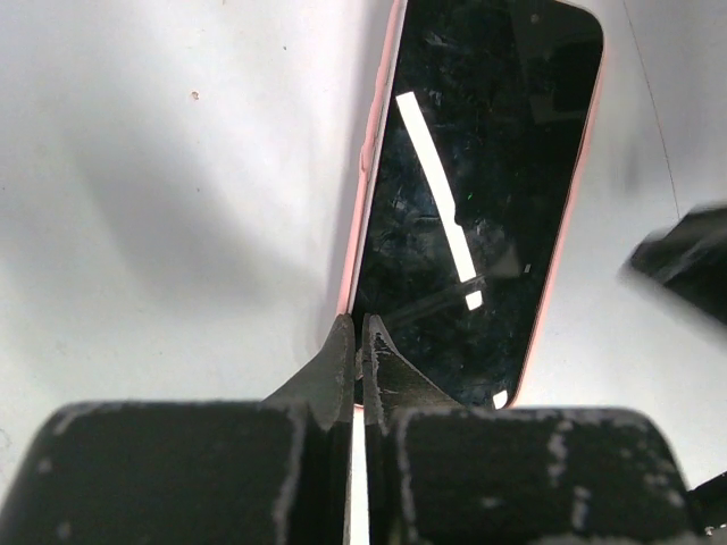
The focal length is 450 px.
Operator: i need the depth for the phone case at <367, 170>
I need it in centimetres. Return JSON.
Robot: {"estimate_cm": 14.0}
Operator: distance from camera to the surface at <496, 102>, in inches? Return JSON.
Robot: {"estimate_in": 5.2}
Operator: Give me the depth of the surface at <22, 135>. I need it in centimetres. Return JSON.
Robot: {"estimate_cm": 13.0}
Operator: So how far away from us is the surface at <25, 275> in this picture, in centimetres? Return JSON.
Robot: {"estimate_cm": 13.7}
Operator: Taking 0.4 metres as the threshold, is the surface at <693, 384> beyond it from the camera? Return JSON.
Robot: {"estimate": false}
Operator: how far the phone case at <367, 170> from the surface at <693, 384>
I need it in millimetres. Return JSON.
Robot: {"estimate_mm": 169}
